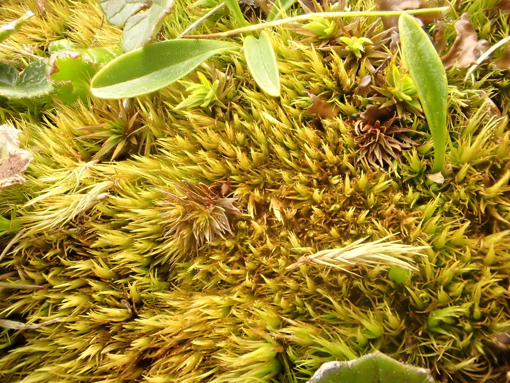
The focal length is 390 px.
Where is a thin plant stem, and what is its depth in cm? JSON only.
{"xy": [314, 17], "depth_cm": 7.0}
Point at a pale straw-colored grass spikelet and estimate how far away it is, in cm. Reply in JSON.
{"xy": [364, 254], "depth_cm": 5.8}
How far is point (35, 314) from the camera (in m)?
0.077
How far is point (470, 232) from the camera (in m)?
0.064
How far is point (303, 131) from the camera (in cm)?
7.1
